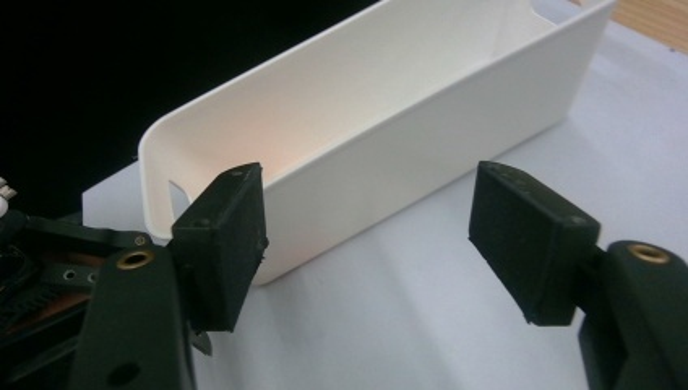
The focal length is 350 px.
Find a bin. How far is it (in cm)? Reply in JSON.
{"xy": [421, 122], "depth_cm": 18.7}
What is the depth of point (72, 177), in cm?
91.9
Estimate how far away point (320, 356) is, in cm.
21.5
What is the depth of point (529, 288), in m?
0.079
